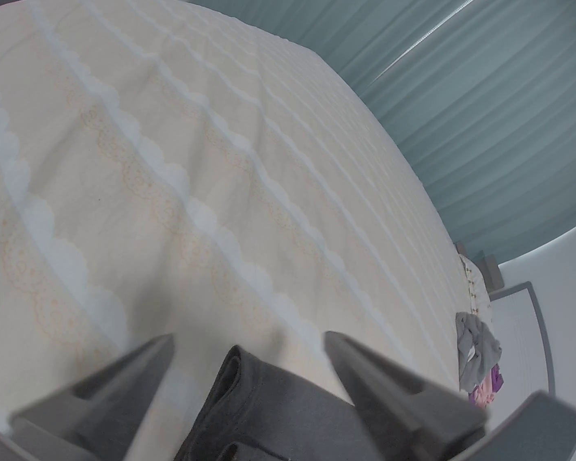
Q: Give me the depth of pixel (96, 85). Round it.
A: 0.10 m.
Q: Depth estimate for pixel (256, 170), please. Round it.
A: 0.17 m.
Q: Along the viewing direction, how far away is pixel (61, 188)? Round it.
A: 0.07 m.
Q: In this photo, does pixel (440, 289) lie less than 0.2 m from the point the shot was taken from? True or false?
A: False.
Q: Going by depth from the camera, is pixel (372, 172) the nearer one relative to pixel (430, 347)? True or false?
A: False.
